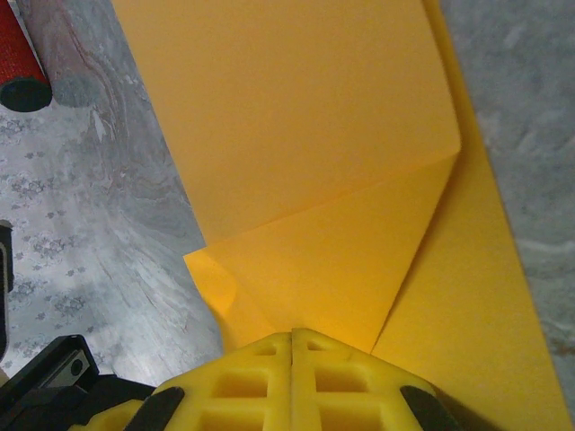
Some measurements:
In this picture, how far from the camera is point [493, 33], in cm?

4.1 cm

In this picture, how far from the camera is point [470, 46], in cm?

4.4 cm

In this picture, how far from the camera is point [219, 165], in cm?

10.3 cm

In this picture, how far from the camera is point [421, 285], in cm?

5.9 cm

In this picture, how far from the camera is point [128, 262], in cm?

25.2 cm

